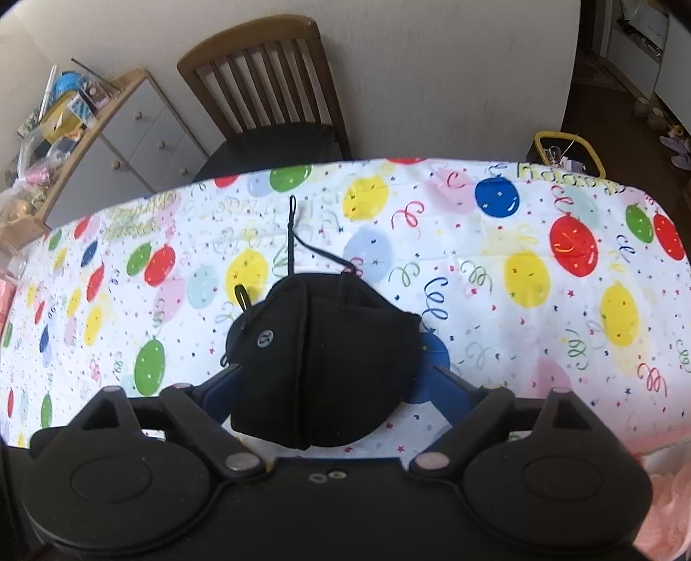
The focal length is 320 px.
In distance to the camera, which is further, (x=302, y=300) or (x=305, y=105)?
(x=305, y=105)

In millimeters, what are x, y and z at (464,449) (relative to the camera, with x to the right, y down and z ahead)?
(27, 34, 61)

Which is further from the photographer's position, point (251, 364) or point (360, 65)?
point (360, 65)

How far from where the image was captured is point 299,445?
173 mm

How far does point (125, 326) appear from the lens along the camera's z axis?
274 mm

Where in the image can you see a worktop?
[540, 345]

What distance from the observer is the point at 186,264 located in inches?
11.10

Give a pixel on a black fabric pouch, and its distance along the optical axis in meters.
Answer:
(320,367), 0.186 meters

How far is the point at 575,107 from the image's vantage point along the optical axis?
1.203 metres

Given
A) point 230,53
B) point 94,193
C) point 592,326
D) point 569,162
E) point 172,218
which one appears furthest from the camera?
point 569,162

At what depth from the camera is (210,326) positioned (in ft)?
0.810

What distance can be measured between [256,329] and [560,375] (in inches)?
8.19

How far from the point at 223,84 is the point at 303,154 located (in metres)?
0.364

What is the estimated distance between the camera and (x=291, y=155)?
799 mm

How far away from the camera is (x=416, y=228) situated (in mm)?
233

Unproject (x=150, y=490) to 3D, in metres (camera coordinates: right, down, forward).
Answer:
(-0.034, 0.035, 0.042)

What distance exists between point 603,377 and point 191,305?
32.6 cm

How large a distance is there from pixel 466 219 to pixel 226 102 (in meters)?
0.944

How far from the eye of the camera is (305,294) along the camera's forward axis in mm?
220
